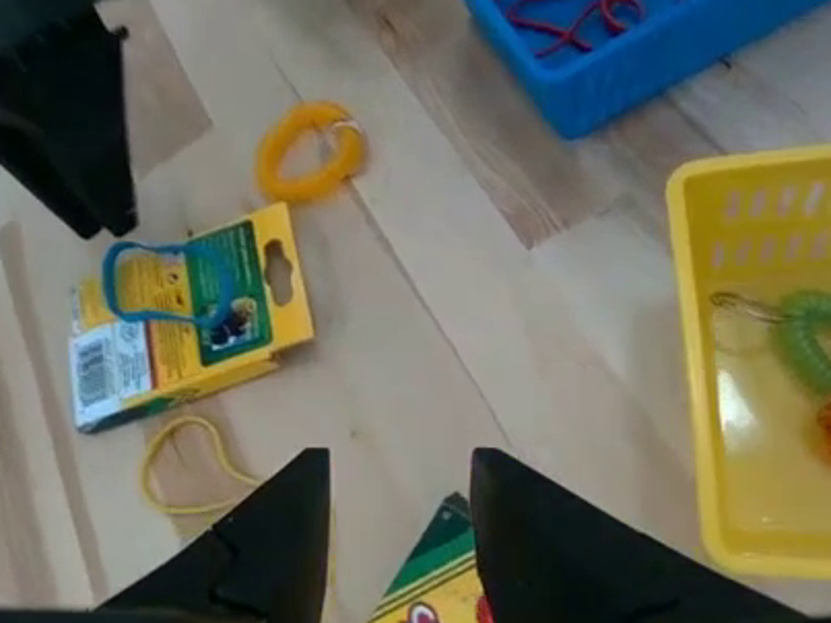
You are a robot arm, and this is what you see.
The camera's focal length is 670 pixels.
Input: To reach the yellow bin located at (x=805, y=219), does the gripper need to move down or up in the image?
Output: up
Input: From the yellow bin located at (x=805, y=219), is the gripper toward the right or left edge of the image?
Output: left
